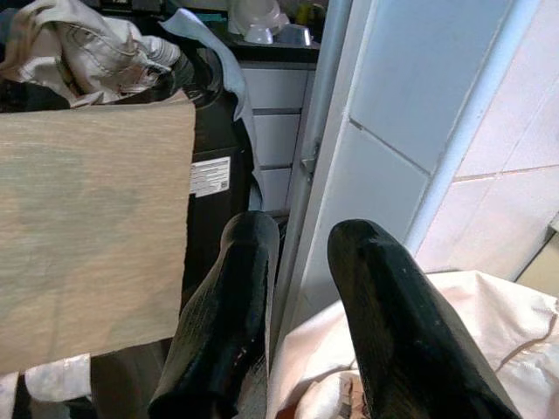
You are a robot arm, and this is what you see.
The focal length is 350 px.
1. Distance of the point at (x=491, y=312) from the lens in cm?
Its depth is about 35.3 centimeters.
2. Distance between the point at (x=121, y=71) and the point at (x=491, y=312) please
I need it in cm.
approx 50.0 centimeters
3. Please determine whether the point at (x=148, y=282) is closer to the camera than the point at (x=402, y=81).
No
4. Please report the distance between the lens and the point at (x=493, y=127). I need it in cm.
Maybe 25.1 centimeters.
